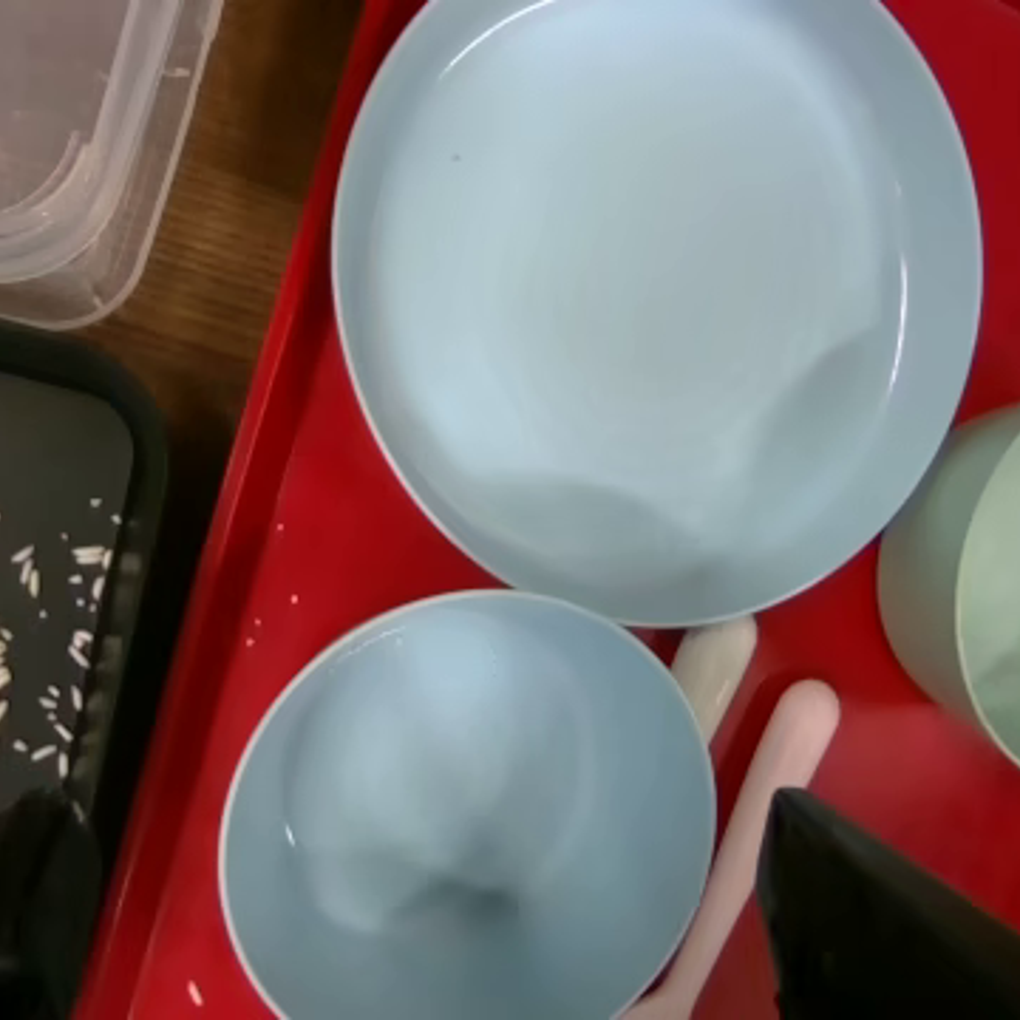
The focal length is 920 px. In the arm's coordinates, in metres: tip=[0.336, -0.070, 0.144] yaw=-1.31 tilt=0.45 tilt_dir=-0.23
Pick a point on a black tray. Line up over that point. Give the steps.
Black tray: pixel (26, 415)
Spot straight below the gripper: (295, 602)
Gap right in the image ~ -0.066 m
Gap up in the image ~ 0.048 m
Image right, in the arm's axes = (cos(yaw), sin(yaw)) = (cos(-1.31), sin(-1.31)) = (0.258, -0.966)
Image up, in the arm's axes = (-sin(yaw), cos(yaw)) = (0.966, 0.258)
Move = gap right * image right + gap up * image up = -0.066 * (0.258, -0.966) + 0.048 * (0.966, 0.258) = (0.029, 0.076) m
Goal = tip + move = (0.336, -0.070) + (0.029, 0.076) = (0.365, 0.006) m
Length of the move = sqrt(0.029**2 + 0.076**2) = 0.081 m
Already lined up (within 0.02 m)? 0.081 >= 0.02, so no
